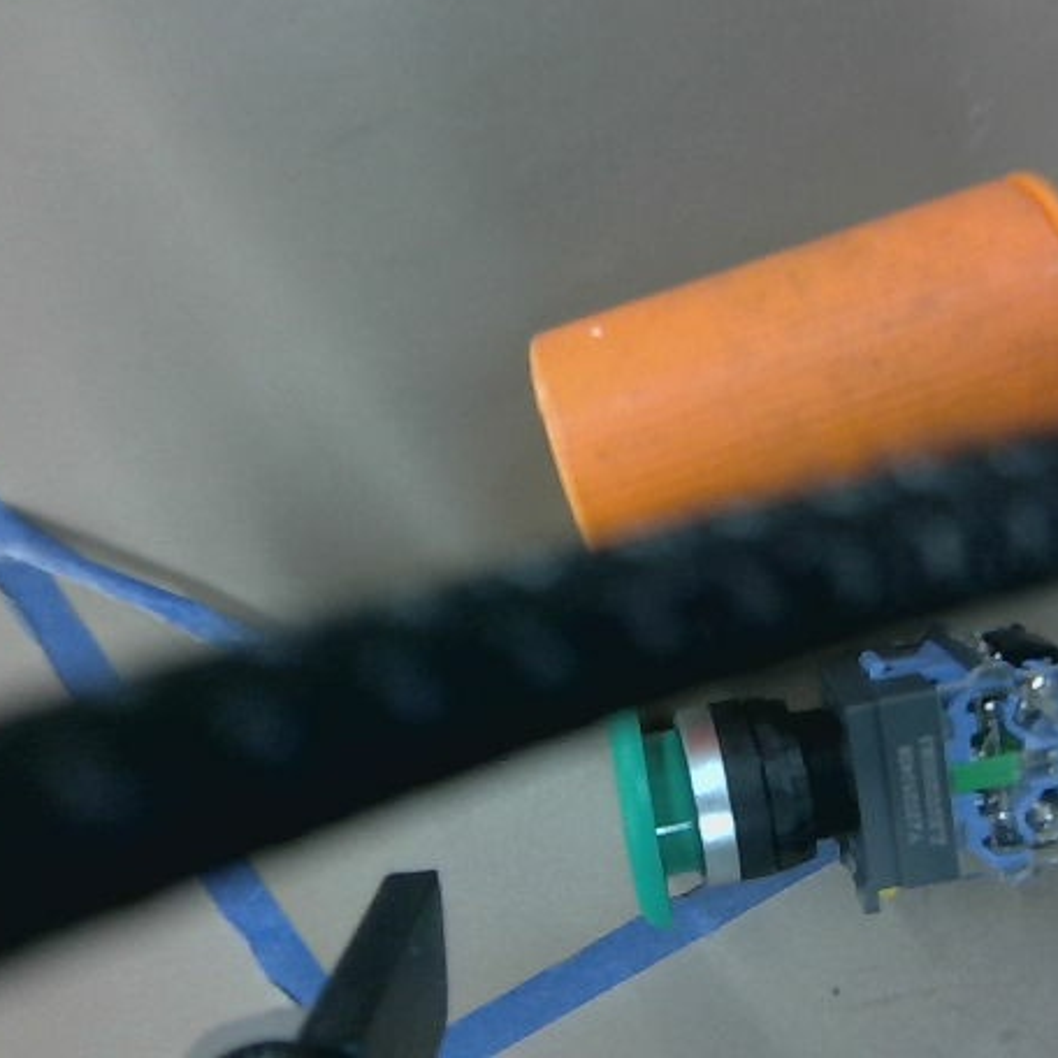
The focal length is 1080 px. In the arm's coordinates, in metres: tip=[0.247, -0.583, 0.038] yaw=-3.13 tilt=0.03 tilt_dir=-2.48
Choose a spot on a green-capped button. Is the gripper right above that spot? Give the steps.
Green-capped button: at (859, 792)
Where the gripper would land: (756, 861)
Error right in the picture ≈ 0.017 m
Error up in the picture ≈ 0.011 m
Picture right, in the arm's axes = (cos(yaw), sin(yaw)) = (cos(-3.13), sin(-3.13)) = (-1.000, -0.012)
Picture up, in the arm's axes = (-sin(yaw), cos(yaw)) = (0.012, -1.000)
Move = error right * picture right + error up * picture up = 0.017 * (-1.000, -0.012) + 0.011 * (0.012, -1.000) = (-0.017, -0.011) m
Goal = tip + move = (0.247, -0.583) + (-0.017, -0.011) = (0.230, -0.594) m
Distance to move = sqrt((-0.017)^2 + (-0.011)^2) = 0.02025 m
Lined up (within 0.02 m)? 0.02025 >= 0.02, so no
